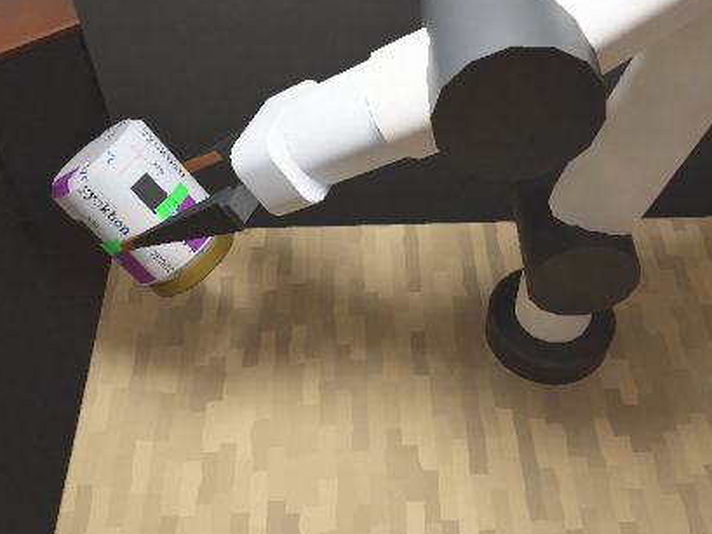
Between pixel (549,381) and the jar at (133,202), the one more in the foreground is the jar at (133,202).
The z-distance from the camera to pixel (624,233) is 60.9 centimetres.
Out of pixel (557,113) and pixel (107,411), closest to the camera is pixel (557,113).
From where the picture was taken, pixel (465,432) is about 69.9 centimetres away.
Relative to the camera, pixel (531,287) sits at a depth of 63.0 centimetres.
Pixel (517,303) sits 72.0 centimetres from the camera.
